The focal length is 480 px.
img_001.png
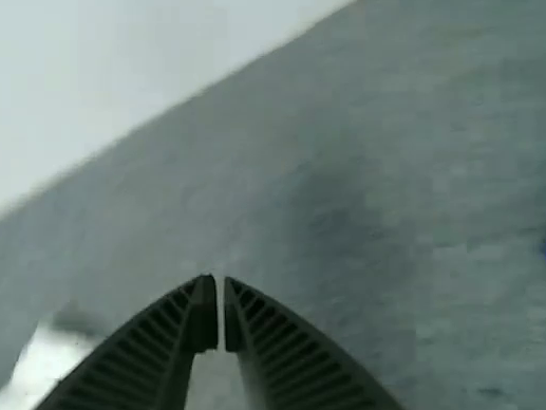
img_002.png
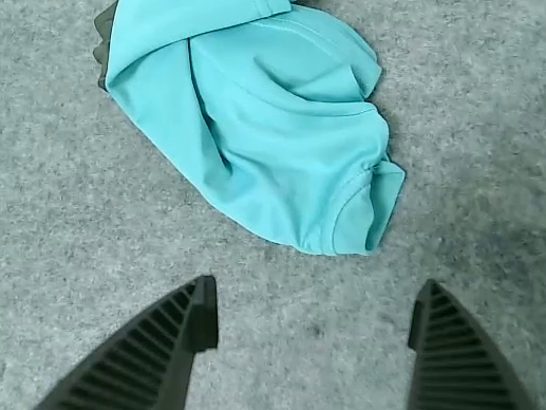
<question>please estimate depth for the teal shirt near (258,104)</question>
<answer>27.4 cm</answer>
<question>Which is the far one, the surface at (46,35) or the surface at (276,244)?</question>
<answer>the surface at (46,35)</answer>
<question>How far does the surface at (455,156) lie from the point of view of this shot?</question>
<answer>29.2 cm</answer>
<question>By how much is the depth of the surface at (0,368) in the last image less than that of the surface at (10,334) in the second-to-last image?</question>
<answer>6.1 cm</answer>
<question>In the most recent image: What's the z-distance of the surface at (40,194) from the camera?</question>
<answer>34.3 cm</answer>
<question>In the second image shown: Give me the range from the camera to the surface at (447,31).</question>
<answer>31.5 cm</answer>
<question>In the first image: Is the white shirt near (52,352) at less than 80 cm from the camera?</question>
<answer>yes</answer>
